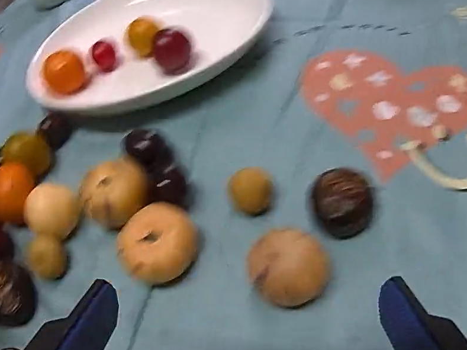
Query: I want to know how far the yellow-green fruit at (248, 188) is from the white plate at (222, 9). Round it.
Result: 25 cm
Query: Does the yellow-green fruit at (248, 188) measure less than 5 cm from side to side? True or false?
Result: True
Query: From the camera's point of view, which is nearer: the yellow-green fruit at (248, 188) or the white plate at (222, 9)?
Result: The yellow-green fruit
